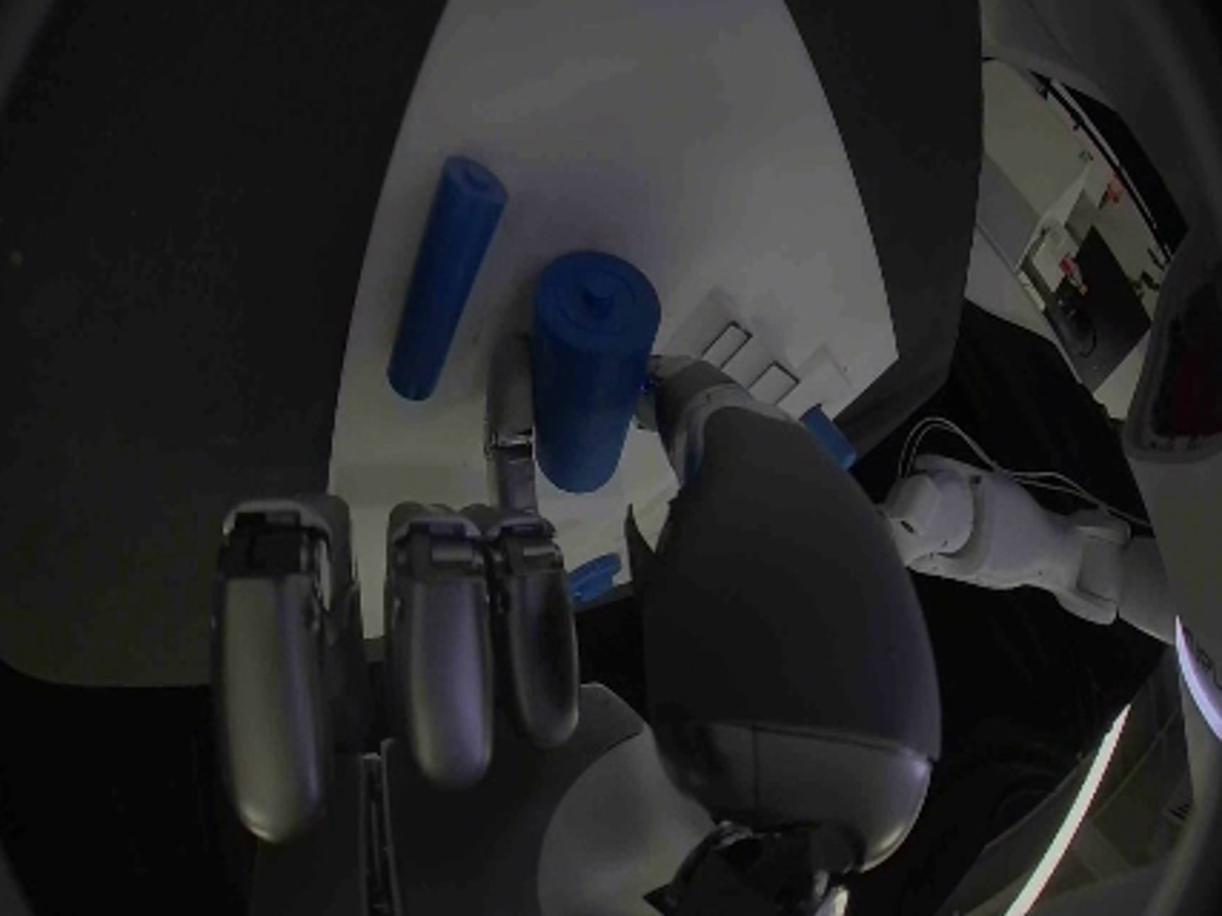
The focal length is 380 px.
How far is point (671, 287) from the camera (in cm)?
12.5
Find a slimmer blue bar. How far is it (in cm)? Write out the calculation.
Location: (445, 276)
Edges: (403, 398), (480, 168)
Span in pixels = √((480 - 403)² + (398 - 168)²) = 243 px
Physical span ≈ 5.0 cm
Distance = focal length × physical span / span in pixels = 380 × 5.0 / 243 = 7.8 cm
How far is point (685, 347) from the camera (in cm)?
14.2
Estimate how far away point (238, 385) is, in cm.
8.9
